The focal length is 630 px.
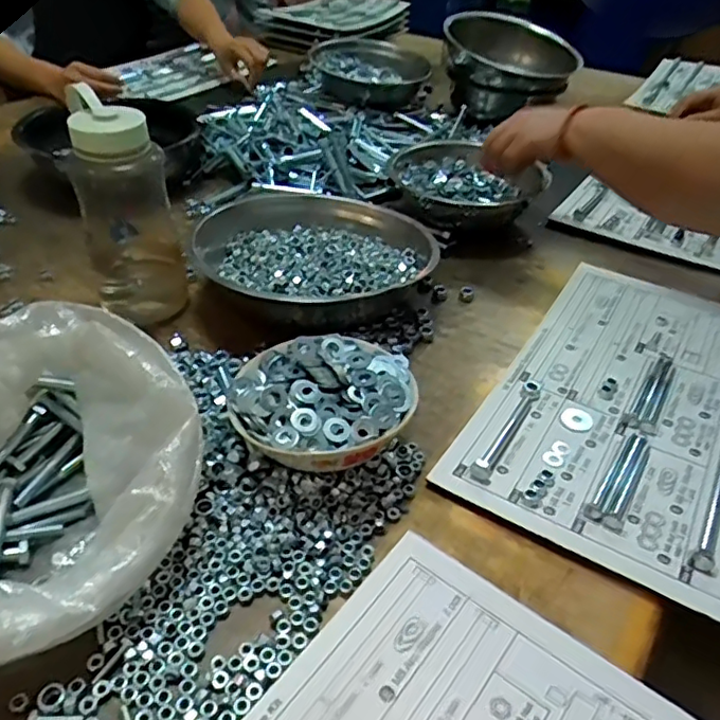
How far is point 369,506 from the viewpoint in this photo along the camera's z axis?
47.8 cm

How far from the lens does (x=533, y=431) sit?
55.2cm

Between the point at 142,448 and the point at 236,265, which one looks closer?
the point at 142,448

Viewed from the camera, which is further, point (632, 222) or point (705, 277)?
point (632, 222)

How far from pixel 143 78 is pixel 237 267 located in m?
0.868

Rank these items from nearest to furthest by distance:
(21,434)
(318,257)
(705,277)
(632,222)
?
(21,434) < (318,257) < (705,277) < (632,222)

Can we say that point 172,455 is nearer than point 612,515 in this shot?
Yes

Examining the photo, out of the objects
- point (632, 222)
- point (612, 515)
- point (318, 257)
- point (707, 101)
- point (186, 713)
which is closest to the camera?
point (186, 713)

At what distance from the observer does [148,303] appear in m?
0.683

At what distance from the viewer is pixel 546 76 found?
3.620 feet

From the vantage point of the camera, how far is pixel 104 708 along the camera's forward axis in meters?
0.364

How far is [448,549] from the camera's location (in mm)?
464

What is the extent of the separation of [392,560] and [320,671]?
0.286 feet

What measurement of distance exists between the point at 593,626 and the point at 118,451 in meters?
0.342

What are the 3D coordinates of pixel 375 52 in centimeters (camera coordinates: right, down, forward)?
(2.9, -57.5, 118.1)

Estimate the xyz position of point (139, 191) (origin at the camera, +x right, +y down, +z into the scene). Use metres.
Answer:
(-0.213, -0.163, 0.611)

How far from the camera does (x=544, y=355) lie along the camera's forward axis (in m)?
0.628

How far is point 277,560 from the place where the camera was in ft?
1.440

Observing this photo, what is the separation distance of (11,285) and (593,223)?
73.7cm

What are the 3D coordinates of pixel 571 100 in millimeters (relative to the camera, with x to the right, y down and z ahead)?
(425, -523, 1272)

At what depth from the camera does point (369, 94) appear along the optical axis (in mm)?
1104

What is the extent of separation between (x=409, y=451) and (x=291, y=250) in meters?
0.297

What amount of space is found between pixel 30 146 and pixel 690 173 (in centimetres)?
79.8
